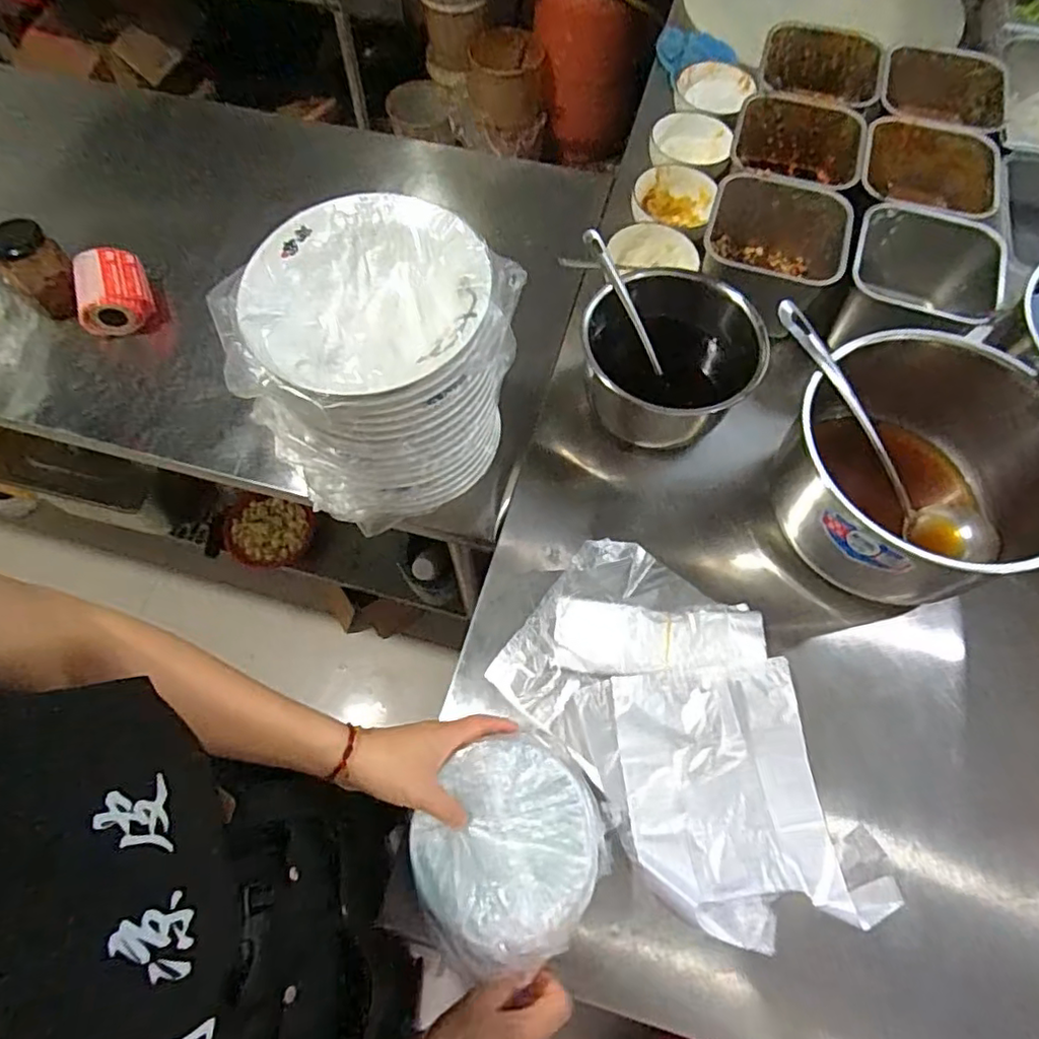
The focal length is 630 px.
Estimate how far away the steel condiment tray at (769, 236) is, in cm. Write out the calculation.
Opposite edges: (712, 210), (849, 247)
Physical size: about 17.3 cm
Size in pixels = sqrt((849 - 712)^2 + (247 - 210)^2) = 142 px
Depth = focal length * physical size / size in pixels = 630 * 17.3 / 142 = 76.8 cm
